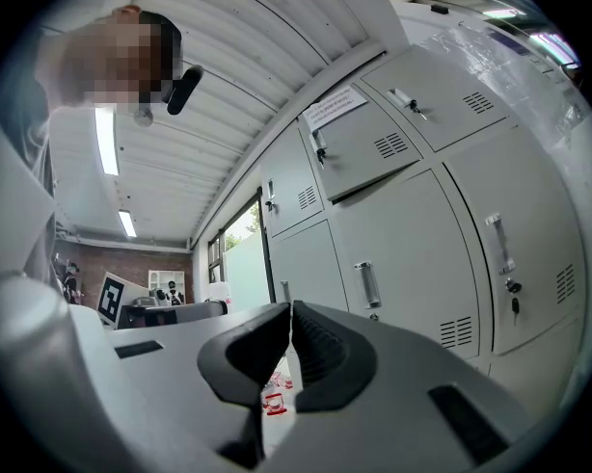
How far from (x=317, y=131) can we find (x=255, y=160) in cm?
151.3

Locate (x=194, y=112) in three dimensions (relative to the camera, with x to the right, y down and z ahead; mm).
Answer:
(-1063, -1293, 1034)

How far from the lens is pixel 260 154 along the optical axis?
5.257 feet

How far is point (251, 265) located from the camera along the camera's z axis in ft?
6.89

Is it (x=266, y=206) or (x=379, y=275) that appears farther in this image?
(x=266, y=206)

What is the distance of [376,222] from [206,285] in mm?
4040

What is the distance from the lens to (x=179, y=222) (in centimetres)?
293.6

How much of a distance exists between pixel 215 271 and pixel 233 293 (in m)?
1.15

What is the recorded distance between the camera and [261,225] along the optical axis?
6.156 ft

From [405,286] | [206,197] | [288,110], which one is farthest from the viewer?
[206,197]

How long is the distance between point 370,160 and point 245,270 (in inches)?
89.40

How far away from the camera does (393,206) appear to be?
0.946 feet

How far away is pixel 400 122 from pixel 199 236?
4312 mm

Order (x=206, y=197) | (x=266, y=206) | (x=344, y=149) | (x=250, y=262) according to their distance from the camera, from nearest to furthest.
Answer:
(x=344, y=149), (x=266, y=206), (x=250, y=262), (x=206, y=197)

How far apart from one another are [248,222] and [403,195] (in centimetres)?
235.7

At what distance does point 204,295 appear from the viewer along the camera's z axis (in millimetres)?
3152

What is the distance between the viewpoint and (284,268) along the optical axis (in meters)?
0.52

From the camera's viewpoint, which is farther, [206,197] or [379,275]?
[206,197]

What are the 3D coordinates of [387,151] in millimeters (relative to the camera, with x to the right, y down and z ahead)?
(224, -206, 291)

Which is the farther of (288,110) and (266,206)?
(288,110)

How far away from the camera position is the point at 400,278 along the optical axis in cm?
26.5

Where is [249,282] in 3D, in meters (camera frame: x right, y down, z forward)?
(-0.710, 0.708, 2.109)

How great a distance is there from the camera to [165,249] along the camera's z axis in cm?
335.1
